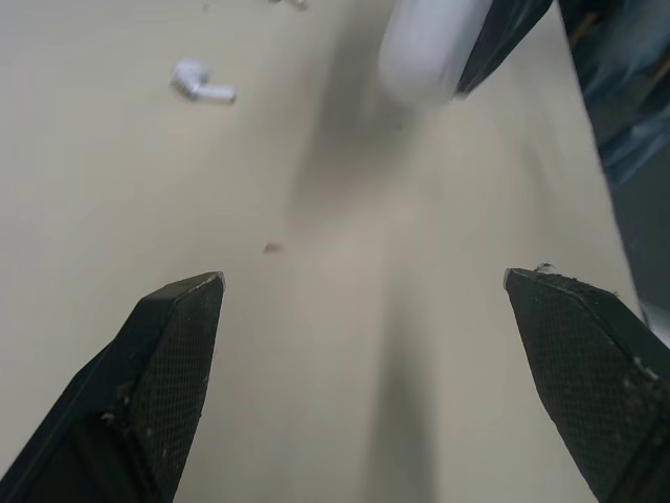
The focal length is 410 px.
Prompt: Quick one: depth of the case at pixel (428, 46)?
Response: Somewhere near 111 mm.

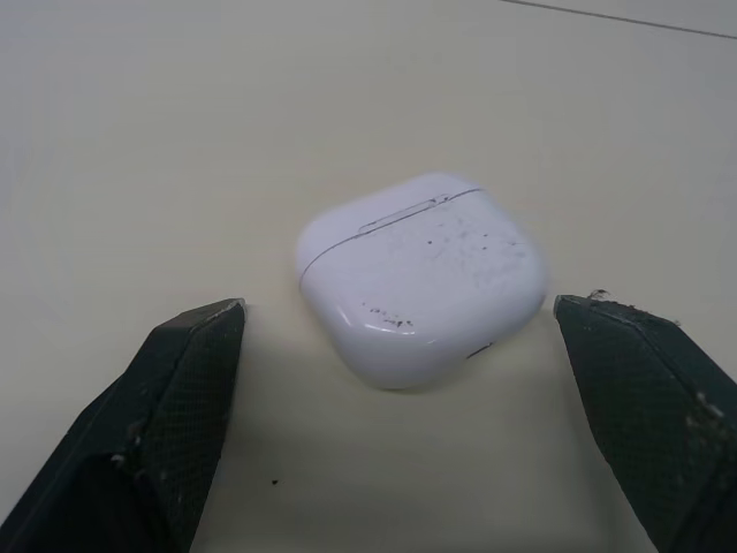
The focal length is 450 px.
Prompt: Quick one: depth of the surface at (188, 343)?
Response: Somewhere near 71 mm.

